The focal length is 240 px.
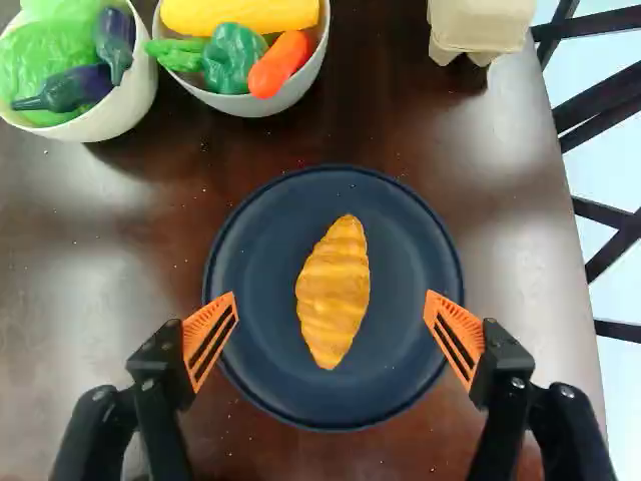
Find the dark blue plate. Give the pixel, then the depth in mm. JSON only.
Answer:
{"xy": [260, 247], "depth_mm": 247}

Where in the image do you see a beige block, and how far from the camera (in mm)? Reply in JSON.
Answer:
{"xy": [482, 25], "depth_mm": 222}

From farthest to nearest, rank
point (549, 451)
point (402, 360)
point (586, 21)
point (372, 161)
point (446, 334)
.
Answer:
point (586, 21) → point (372, 161) → point (402, 360) → point (446, 334) → point (549, 451)

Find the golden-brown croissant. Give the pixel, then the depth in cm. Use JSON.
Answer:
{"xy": [334, 291], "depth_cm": 20.4}

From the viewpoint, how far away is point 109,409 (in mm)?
98

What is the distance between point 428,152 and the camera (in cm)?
26.3

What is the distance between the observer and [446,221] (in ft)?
0.835

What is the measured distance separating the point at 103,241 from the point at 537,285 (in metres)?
0.469

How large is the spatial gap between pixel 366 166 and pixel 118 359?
33.4 cm

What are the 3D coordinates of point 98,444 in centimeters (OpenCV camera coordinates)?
(-8.5, 7.2, 8.4)

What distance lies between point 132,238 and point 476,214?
1.227 ft

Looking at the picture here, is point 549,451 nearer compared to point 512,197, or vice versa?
point 549,451

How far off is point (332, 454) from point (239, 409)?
101 mm

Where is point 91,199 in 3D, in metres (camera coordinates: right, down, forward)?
(-0.271, -0.058, 0.265)

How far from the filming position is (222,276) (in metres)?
0.242

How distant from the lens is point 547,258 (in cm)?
24.8

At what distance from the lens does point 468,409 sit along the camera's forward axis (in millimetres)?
233

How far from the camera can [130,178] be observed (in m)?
0.267

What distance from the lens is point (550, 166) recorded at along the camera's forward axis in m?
0.259

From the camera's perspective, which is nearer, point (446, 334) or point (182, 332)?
point (182, 332)
